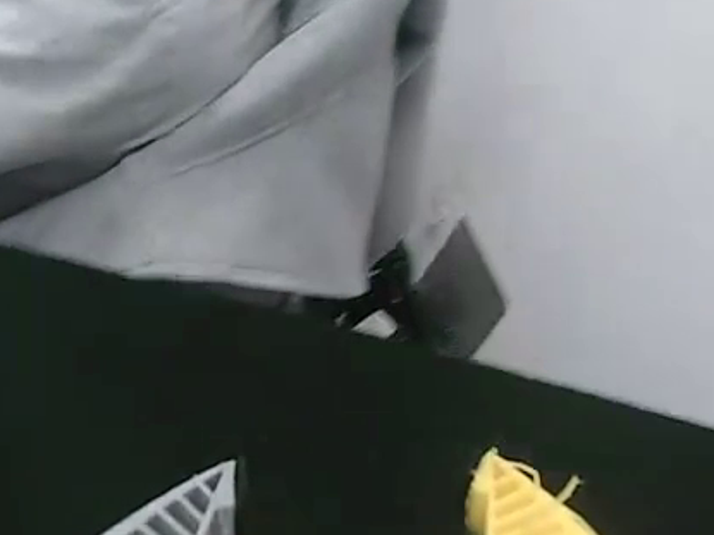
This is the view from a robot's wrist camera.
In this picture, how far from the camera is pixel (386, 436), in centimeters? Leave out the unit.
41.0
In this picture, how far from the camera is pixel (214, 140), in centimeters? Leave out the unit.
54.6
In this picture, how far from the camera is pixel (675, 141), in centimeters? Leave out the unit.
96.2
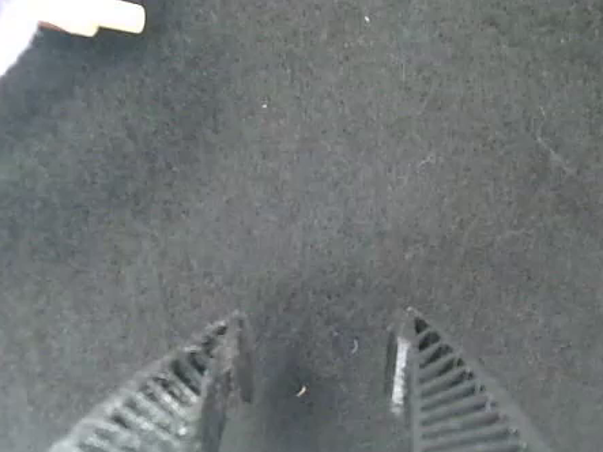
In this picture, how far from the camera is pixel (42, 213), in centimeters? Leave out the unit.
17.1
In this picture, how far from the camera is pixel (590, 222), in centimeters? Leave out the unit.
17.6
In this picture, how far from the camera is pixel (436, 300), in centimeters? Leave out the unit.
17.1
